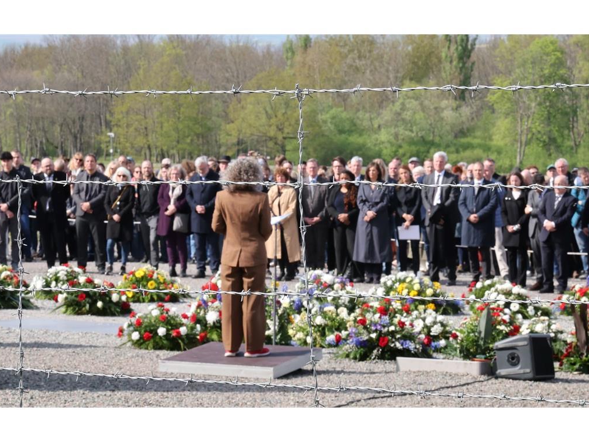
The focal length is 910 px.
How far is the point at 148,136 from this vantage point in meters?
64.0

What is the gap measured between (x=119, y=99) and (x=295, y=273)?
176 ft

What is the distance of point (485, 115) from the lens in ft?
229

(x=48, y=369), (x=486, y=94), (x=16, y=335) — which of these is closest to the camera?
(x=48, y=369)

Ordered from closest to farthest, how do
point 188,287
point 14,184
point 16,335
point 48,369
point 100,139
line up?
point 48,369
point 16,335
point 188,287
point 14,184
point 100,139

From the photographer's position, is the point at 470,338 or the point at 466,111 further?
the point at 466,111

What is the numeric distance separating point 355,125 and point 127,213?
5364cm

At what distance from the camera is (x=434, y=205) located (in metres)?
14.1

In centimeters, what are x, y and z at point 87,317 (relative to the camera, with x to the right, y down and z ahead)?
(-260, 121, 1143)

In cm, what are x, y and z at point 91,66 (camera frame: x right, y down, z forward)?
(-1452, -1109, 6518)

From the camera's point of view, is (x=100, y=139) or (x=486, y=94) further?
(x=486, y=94)

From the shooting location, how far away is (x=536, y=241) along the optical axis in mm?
13863

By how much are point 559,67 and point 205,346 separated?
5876 cm

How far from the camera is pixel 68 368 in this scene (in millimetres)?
7597

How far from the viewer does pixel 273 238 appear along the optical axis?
13.6 m

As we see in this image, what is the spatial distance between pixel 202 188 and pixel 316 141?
49931mm

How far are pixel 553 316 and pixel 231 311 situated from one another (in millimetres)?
4503

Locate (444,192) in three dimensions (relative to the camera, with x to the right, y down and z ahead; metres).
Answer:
(2.32, -0.44, 14.00)

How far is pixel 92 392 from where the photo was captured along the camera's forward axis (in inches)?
256

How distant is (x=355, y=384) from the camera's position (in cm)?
699

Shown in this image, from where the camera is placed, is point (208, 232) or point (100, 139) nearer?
point (208, 232)

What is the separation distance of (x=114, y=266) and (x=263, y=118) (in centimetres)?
4447

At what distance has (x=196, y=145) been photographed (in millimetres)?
66026
